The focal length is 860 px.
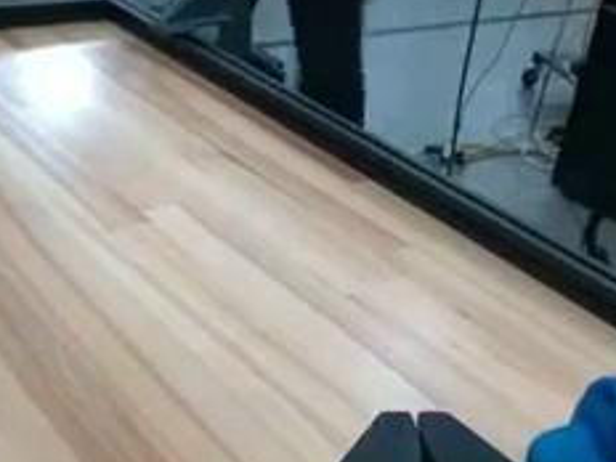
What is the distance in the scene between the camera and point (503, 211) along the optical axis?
0.53m

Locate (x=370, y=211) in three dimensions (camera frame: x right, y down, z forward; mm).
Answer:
(40, -12, 540)

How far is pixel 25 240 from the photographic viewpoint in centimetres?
45.8

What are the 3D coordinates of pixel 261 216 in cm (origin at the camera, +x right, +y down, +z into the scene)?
(-2.7, -0.8, 51.6)

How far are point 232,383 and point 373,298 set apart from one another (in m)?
0.11

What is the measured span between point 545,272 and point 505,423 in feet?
0.47

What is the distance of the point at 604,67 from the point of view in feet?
8.06

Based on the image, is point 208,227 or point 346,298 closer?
point 346,298

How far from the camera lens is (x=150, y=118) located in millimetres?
620

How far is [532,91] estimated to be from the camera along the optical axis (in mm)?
3440

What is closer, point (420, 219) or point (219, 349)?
point (219, 349)

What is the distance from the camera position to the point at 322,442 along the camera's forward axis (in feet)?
1.16

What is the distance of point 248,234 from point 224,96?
21.1cm

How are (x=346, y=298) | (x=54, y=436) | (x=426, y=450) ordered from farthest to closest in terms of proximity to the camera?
(x=346, y=298) > (x=54, y=436) > (x=426, y=450)

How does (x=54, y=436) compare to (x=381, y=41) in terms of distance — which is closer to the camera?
(x=54, y=436)

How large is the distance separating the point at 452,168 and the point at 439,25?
5.250ft

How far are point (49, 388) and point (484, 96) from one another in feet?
10.25

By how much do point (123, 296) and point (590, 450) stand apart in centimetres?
23.1

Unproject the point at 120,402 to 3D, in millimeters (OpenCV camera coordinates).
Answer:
(-78, 72, 358)

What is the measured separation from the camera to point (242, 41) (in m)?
0.80

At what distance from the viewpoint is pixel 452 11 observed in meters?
4.31

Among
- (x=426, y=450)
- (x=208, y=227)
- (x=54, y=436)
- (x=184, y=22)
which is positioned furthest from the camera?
(x=184, y=22)

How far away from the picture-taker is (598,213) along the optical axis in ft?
8.16
